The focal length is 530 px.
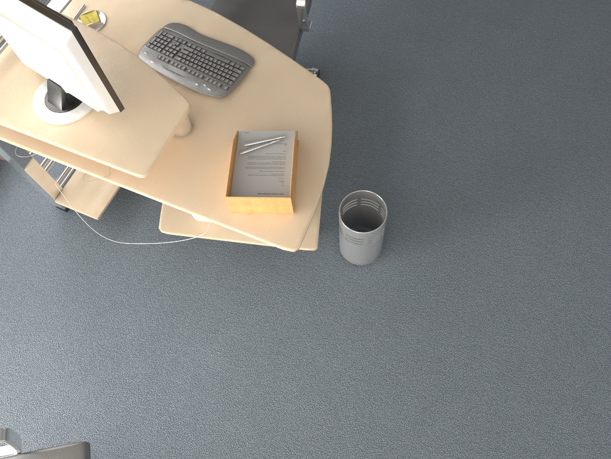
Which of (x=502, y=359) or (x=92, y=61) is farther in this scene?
(x=502, y=359)

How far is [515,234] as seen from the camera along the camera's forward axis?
101 inches

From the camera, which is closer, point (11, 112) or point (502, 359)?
point (11, 112)

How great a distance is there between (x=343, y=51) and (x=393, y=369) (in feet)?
6.12

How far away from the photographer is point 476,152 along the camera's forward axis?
110 inches

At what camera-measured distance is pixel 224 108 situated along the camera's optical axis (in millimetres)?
2096

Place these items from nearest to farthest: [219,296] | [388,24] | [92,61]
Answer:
[92,61] → [219,296] → [388,24]

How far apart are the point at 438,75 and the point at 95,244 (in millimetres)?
2088

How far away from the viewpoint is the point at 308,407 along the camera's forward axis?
2292mm

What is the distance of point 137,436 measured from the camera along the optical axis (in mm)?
2287

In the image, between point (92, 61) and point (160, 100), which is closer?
point (92, 61)

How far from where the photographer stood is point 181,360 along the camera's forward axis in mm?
2417

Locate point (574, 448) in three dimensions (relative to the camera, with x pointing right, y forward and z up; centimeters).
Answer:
(110, 216, -89)

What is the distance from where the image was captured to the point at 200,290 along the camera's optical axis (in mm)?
2555

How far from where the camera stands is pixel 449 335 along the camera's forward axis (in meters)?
2.39

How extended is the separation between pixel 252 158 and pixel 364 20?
1769 millimetres

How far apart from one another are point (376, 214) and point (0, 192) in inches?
79.9

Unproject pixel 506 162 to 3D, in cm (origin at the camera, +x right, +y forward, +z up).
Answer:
(105, 275, 35)

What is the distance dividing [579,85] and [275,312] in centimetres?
208

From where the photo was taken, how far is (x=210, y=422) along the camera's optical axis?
229 cm

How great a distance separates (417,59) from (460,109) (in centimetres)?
42

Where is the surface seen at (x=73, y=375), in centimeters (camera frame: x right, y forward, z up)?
(-106, 242, -66)

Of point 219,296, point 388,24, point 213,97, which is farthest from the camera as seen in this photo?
point 388,24
